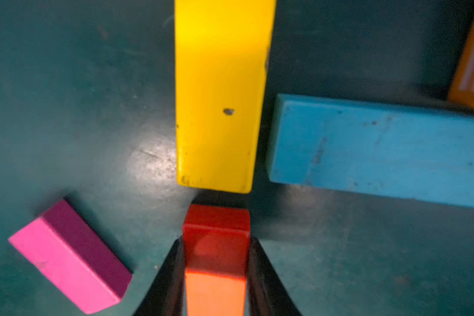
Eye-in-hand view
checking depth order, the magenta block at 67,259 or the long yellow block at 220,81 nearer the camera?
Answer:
The long yellow block
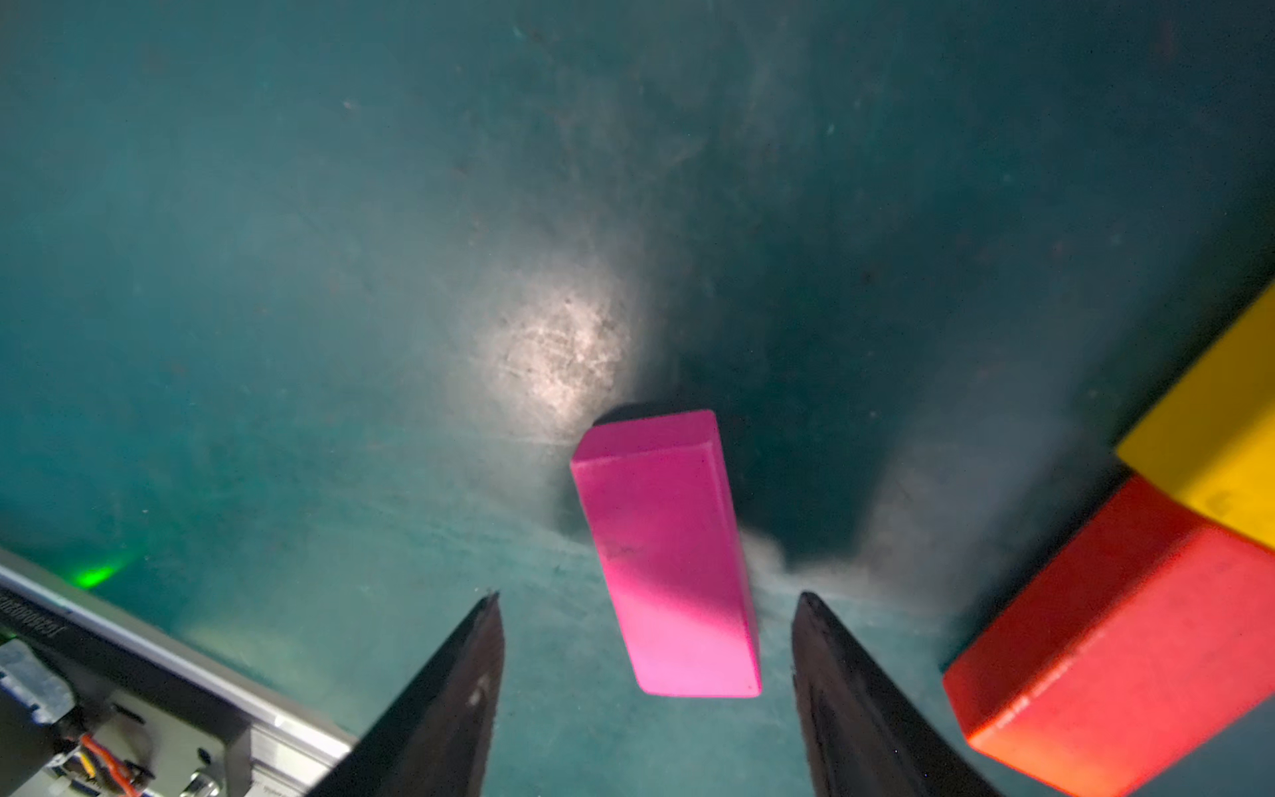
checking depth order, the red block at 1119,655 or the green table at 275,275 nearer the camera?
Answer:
The red block
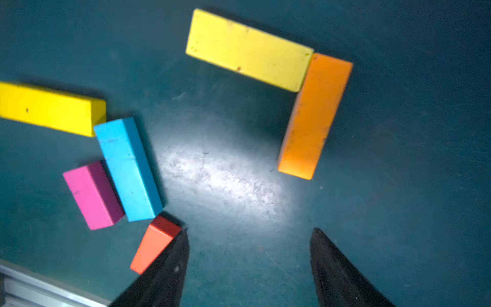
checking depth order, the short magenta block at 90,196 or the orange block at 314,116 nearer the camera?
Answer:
The orange block
